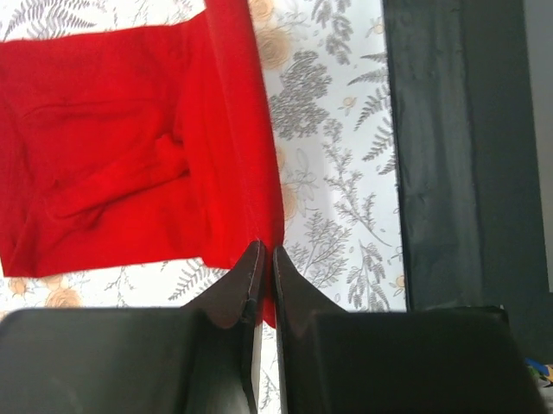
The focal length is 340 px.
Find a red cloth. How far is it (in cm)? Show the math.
Location: (139, 159)
Edge pixels: (132, 28), (142, 261)
Size in the image = √((142 - 132)² + (261 - 28)²) = 233 px
Actual size ≈ 22.7 cm
Distance = focal length · actual size / size in the image = 340 · 22.7 / 233 = 33.1 cm
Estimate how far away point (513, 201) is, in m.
0.303
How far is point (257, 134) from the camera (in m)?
0.147
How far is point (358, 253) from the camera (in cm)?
31.5
